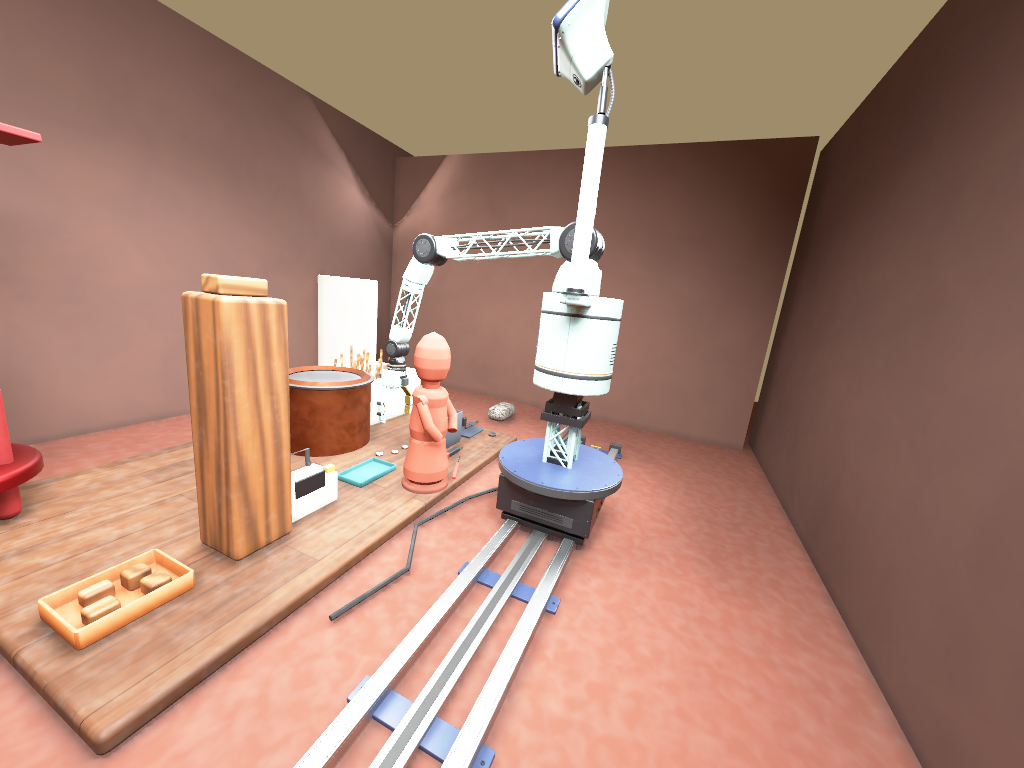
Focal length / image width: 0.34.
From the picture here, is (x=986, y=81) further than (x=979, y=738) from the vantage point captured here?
Yes

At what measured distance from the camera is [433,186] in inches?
131.53

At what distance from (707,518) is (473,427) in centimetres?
134.9

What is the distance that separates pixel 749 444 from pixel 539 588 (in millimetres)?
2391

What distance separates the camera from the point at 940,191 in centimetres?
112.9

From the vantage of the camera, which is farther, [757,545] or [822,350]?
[822,350]

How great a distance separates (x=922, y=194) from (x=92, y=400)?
352.3cm

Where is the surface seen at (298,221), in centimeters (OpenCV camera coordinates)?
(-151.2, -115.1, 271.7)

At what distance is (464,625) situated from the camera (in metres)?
1.034

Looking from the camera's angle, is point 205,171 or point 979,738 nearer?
point 979,738

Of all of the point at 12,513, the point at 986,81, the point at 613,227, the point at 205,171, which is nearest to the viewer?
the point at 986,81

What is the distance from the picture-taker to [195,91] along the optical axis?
6.751ft

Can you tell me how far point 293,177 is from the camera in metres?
2.627

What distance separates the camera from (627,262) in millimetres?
2811

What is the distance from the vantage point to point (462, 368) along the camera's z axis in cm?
351.2

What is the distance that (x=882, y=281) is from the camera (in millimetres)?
1363

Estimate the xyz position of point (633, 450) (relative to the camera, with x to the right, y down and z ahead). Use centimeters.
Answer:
(78.6, 43.0, 248.1)

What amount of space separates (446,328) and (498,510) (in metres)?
2.235

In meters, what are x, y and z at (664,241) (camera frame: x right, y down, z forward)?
(1.071, -1.000, 2.693)

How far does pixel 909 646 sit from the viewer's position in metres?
0.906

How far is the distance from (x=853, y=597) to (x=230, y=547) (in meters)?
1.853

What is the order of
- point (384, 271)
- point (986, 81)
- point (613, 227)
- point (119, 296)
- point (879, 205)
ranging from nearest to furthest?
point (986, 81) < point (879, 205) < point (119, 296) < point (613, 227) < point (384, 271)

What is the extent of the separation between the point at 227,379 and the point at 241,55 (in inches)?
94.80
